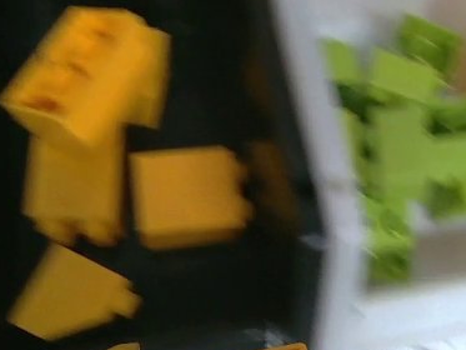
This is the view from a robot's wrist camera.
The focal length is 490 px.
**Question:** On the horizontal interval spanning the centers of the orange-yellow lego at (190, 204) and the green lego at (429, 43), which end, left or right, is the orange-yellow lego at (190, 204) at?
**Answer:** left

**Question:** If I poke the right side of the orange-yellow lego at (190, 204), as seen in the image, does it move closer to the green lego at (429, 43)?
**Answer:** no

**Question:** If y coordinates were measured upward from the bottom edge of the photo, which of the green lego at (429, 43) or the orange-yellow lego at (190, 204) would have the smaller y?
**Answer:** the orange-yellow lego

